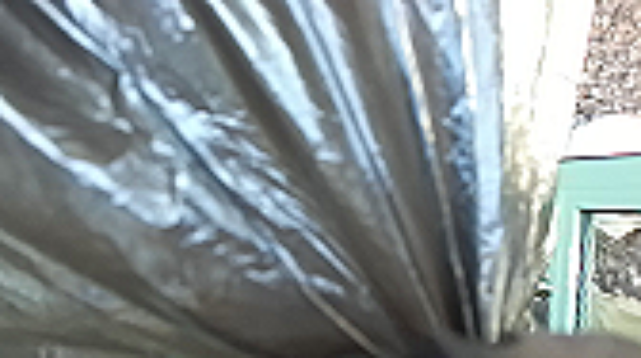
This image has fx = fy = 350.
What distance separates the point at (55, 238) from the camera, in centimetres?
10.6 centimetres
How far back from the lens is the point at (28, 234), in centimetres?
10.4 centimetres
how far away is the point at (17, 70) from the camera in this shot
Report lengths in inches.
3.9 inches
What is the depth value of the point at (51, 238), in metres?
0.105 metres
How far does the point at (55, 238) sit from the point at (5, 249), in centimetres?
1.2 centimetres
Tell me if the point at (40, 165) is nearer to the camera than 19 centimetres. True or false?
true
